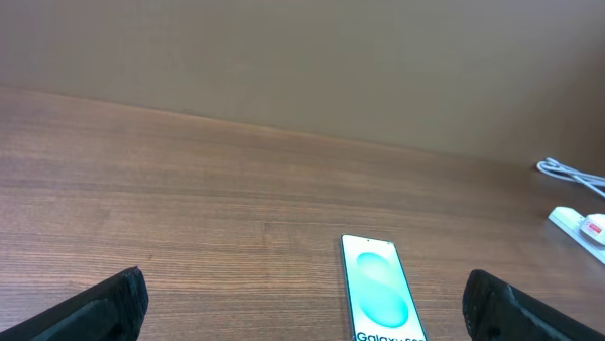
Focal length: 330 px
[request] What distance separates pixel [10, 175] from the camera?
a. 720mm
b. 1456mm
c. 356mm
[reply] c.
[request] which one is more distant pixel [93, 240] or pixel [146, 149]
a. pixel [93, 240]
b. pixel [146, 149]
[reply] b.
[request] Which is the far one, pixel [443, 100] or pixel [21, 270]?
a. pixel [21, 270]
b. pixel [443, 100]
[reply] b.
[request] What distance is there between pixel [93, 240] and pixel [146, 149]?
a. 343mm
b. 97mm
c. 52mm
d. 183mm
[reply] d.
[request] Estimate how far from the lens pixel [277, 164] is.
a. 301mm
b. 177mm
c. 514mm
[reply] c.
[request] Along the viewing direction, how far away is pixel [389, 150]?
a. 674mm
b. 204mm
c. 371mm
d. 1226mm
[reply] a.
